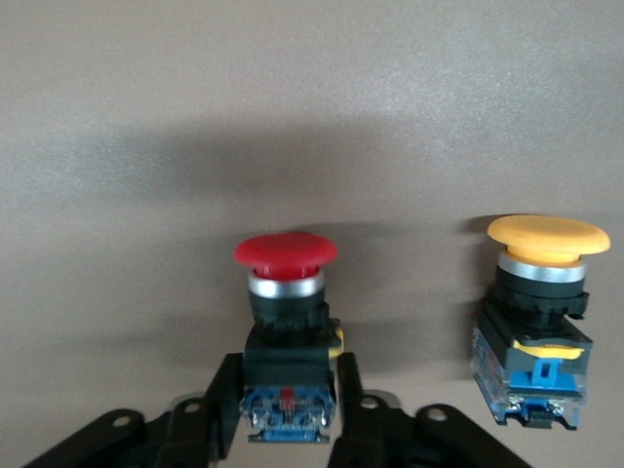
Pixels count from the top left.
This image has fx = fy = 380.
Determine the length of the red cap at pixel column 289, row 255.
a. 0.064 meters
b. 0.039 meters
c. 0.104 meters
b
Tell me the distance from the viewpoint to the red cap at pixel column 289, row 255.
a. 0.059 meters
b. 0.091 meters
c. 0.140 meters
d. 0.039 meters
c
